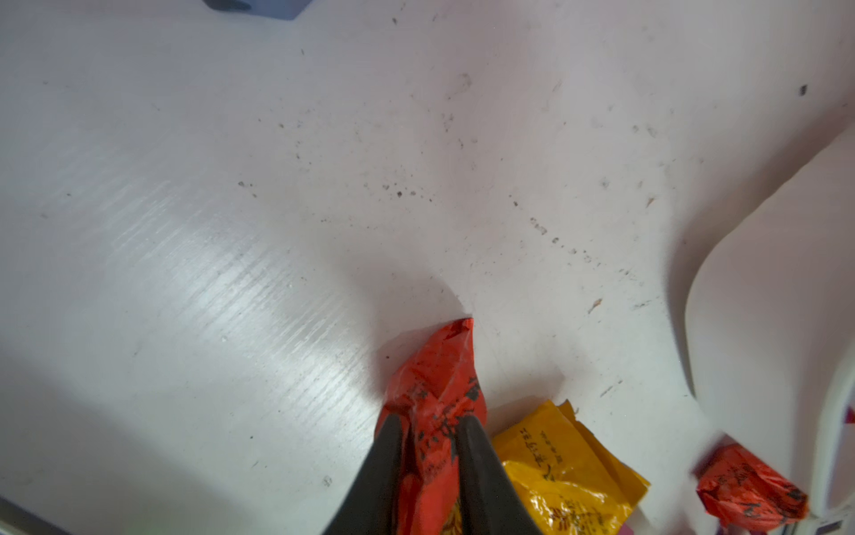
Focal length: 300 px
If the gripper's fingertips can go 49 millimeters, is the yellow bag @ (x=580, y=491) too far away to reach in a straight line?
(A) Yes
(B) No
A
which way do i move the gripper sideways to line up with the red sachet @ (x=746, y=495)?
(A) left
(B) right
B
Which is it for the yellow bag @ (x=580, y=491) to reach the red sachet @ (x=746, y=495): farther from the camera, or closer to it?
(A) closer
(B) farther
B
